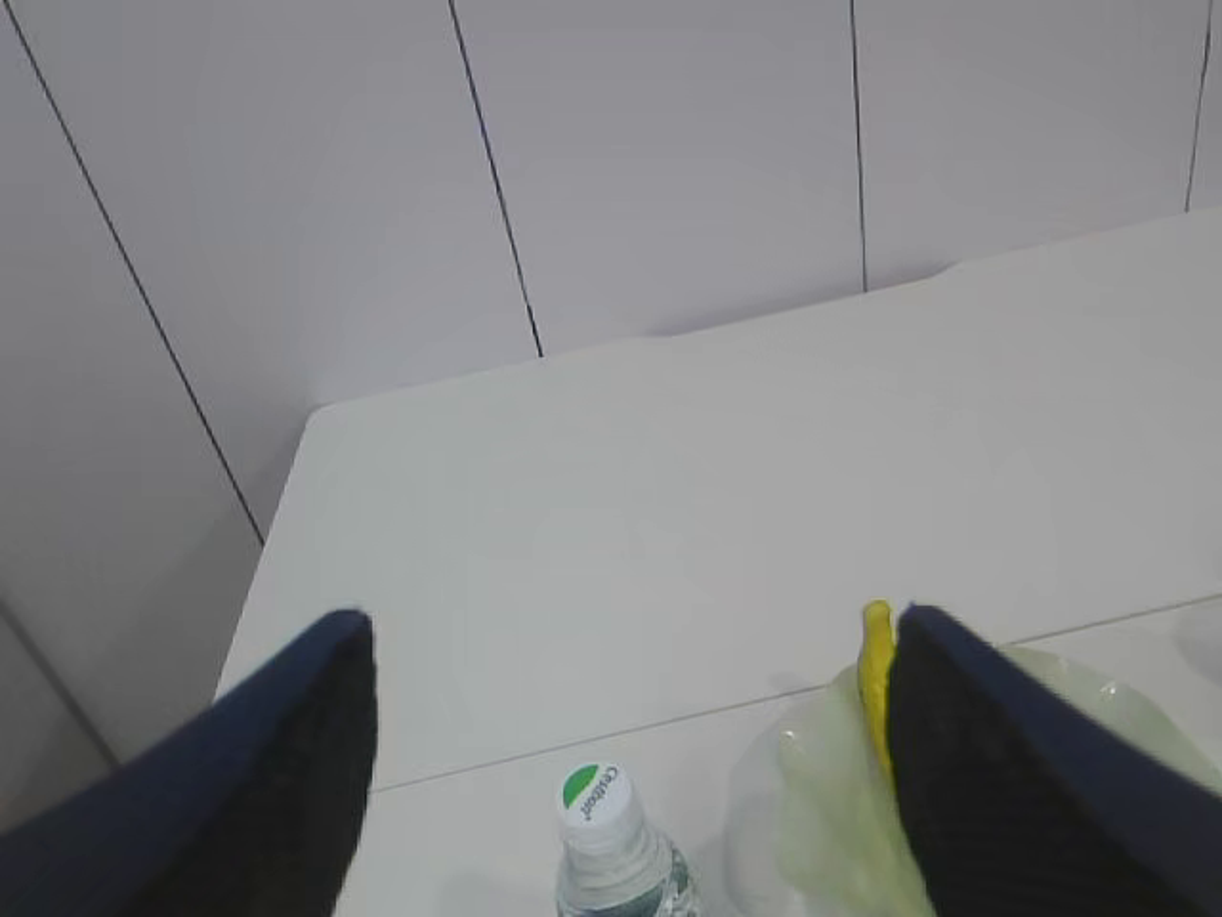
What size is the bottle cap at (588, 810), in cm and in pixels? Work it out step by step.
Actual size ~ 3.1 cm
Edge pixels: (559, 814), (639, 804)
Size in pixels = sqrt((639 - 559)**2 + (814 - 804)**2) = 81 px
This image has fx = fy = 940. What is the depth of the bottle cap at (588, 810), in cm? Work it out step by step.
Depth = focal length * actual size / size in pixels = 940 * 3.1 / 81 = 36.0 cm
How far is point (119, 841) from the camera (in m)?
0.072
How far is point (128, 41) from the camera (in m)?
0.892
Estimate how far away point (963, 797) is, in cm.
9.6
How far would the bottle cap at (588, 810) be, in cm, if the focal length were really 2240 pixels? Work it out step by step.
Depth = focal length * actual size / size in pixels = 2240 * 3.1 / 81 = 85.7 cm
